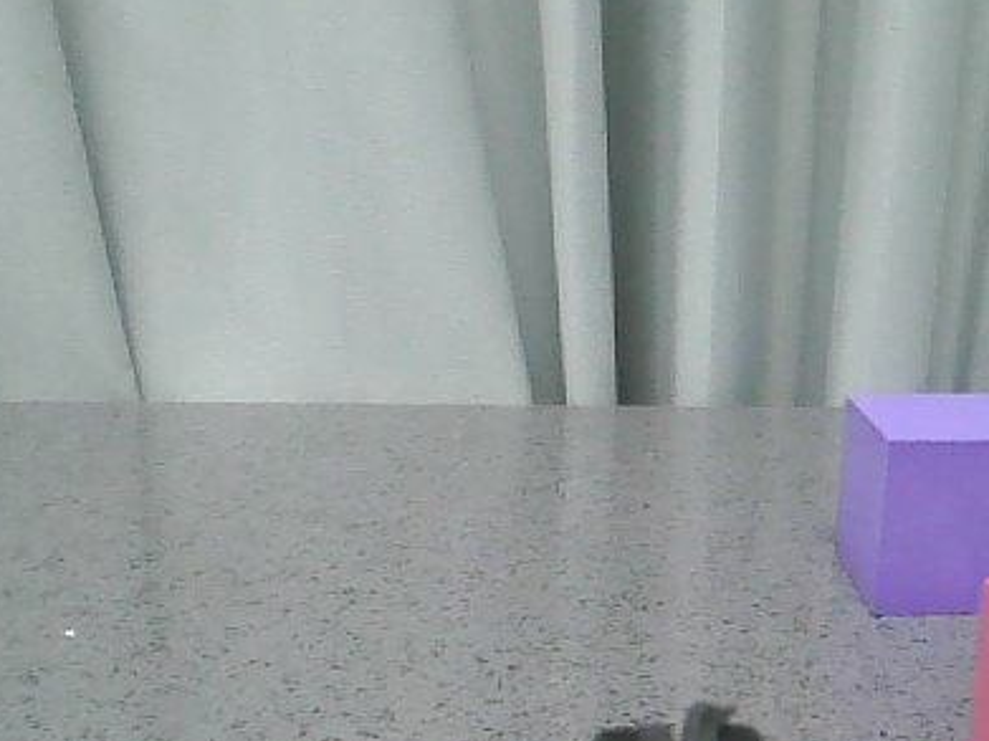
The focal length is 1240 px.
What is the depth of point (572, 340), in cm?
65.1
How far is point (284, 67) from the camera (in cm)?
59.2
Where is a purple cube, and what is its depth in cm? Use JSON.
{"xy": [954, 481], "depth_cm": 38.9}
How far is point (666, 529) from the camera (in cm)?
47.7
